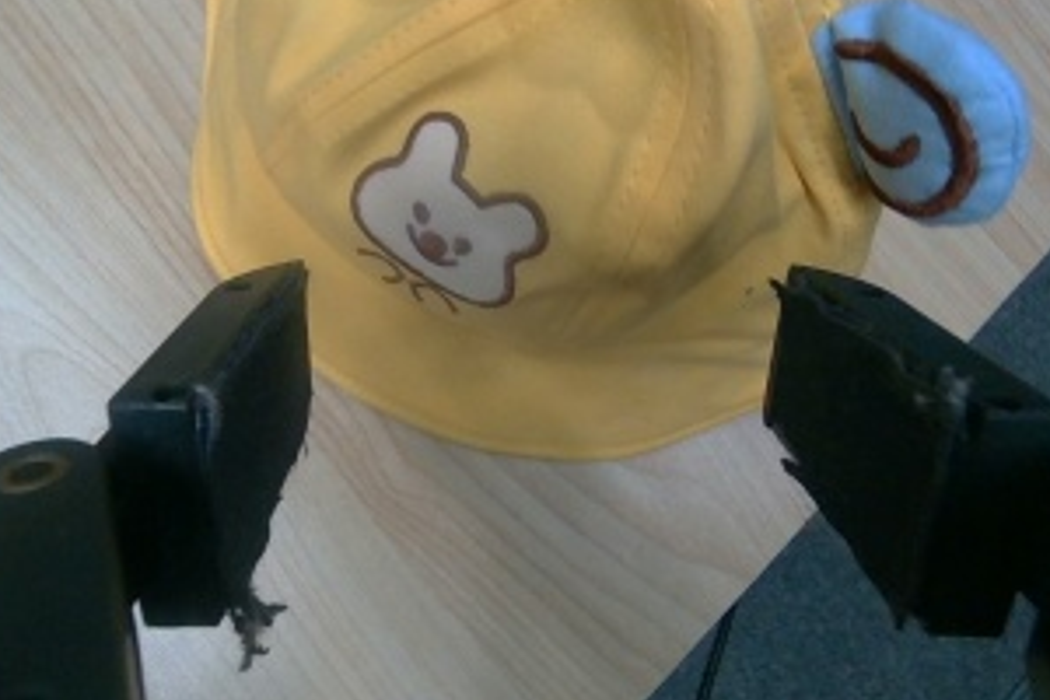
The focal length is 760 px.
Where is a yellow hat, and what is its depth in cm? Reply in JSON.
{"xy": [519, 131], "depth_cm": 15.5}
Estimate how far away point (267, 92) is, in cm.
18.3
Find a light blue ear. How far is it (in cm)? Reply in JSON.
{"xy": [925, 96], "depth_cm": 12.3}
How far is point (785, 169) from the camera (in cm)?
15.3
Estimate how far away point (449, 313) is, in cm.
19.5
